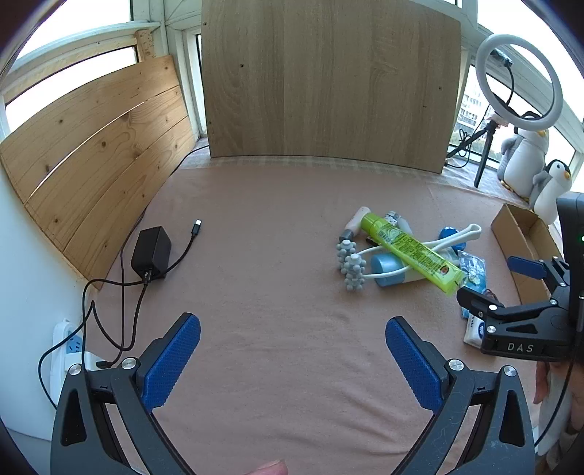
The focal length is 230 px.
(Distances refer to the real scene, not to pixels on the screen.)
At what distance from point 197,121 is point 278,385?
63.2cm

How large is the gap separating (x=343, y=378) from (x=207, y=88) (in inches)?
21.76

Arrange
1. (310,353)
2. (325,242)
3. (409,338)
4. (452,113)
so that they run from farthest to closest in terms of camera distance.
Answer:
(452,113)
(325,242)
(310,353)
(409,338)

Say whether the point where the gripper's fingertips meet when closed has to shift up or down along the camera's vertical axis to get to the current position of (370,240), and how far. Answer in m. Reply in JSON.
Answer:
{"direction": "up", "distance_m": 0.046}

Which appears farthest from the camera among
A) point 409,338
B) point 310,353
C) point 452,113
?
point 452,113

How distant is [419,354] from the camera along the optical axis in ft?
0.238

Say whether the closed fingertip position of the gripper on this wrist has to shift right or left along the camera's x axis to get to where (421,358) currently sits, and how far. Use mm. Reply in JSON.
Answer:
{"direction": "right", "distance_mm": 51}

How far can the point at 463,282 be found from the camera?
0.830ft

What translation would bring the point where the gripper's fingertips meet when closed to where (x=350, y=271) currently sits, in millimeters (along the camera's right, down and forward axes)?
(62, -11, 104)

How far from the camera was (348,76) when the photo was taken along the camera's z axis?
0.336 metres

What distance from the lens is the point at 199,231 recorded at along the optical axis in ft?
1.061

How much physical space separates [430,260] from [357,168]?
0.890 ft

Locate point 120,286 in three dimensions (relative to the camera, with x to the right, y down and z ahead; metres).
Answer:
(-0.256, 0.055, 0.259)

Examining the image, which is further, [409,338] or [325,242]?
[325,242]

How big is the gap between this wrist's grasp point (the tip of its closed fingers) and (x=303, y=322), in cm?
11.7

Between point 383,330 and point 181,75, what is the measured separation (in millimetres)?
658

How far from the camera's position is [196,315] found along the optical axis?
0.240m

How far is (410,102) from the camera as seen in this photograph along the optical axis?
0.349 metres

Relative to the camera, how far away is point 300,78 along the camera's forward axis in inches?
13.71

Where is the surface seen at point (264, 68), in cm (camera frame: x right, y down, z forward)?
(-5.6, -35.8, 33.6)

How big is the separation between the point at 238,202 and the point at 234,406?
0.301m

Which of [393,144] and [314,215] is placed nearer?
[314,215]

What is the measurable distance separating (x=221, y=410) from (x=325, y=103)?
0.515 metres

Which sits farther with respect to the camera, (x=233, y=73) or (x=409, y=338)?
(x=233, y=73)

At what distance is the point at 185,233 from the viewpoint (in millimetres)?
321

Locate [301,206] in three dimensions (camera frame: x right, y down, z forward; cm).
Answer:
(1.4, -6.8, 35.5)

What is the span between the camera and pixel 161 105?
13.89 inches
